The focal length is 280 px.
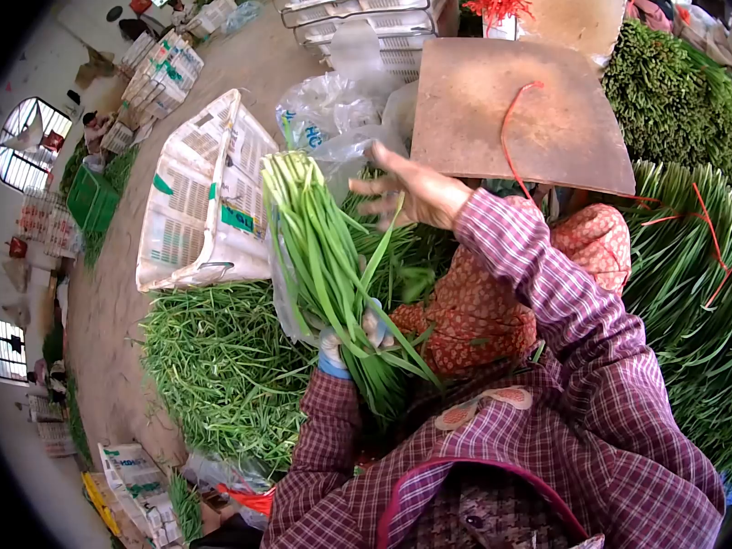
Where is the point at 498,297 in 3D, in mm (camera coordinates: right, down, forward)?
(184, 33, 359)

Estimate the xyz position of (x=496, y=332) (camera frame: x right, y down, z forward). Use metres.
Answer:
(0.181, 0.083, 0.357)

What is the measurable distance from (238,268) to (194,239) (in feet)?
1.462

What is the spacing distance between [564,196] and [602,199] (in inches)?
4.89

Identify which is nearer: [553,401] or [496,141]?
[553,401]

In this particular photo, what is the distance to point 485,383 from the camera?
1.182ft

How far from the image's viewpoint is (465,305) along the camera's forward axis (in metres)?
0.385

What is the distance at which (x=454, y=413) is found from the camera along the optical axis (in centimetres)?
27.2

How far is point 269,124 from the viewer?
1141 mm

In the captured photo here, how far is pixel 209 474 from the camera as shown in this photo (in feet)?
2.120

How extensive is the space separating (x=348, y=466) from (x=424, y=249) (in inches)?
20.14

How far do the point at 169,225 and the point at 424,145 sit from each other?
1037mm

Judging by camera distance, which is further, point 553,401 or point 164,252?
point 164,252

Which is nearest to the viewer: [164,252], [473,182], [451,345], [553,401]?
[553,401]

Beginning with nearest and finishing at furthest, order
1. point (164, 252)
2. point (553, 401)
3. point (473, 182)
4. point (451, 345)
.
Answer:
point (553, 401), point (451, 345), point (473, 182), point (164, 252)

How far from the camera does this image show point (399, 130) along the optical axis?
27.66 inches

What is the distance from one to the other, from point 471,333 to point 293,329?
49.7cm

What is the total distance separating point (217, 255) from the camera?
26.53 inches

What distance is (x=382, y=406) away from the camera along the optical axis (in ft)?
1.215

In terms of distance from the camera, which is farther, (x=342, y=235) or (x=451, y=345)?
(x=451, y=345)

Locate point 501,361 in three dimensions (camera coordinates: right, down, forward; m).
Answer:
(0.194, 0.128, 0.361)

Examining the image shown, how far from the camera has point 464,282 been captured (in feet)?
1.352

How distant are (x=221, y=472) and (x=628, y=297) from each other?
121.4 centimetres
